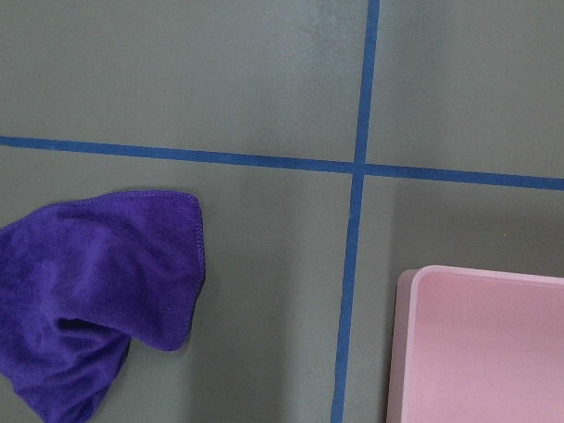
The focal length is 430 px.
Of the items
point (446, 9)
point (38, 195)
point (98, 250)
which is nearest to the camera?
point (98, 250)

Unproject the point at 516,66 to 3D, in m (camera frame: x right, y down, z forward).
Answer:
(0.205, -0.127, 0.373)

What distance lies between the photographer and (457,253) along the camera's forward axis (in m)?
0.37

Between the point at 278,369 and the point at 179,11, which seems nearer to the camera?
the point at 278,369

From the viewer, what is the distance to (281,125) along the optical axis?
0.39 meters

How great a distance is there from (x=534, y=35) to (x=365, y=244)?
9.29 inches

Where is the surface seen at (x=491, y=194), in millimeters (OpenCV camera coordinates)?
(180, -14, 369)

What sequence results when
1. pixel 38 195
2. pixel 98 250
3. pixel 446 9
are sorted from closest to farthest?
pixel 98 250 → pixel 446 9 → pixel 38 195

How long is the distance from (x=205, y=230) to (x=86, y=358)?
147mm

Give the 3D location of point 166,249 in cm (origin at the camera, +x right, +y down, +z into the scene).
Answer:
(-10.3, 3.4, 38.1)

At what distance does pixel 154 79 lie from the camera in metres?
0.40

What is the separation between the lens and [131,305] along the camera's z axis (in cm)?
34.8

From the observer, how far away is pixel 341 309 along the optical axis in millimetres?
375

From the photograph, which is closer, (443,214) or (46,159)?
(443,214)

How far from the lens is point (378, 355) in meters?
0.37

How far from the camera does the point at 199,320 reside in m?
0.39

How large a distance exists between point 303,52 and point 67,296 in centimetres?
28.9

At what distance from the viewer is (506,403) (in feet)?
1.16

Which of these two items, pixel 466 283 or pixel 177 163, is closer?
pixel 466 283

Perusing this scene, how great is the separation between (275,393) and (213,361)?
0.06m

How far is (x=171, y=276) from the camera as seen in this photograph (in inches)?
14.82

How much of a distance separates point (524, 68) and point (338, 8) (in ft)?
0.56

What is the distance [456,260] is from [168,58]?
32.0 centimetres
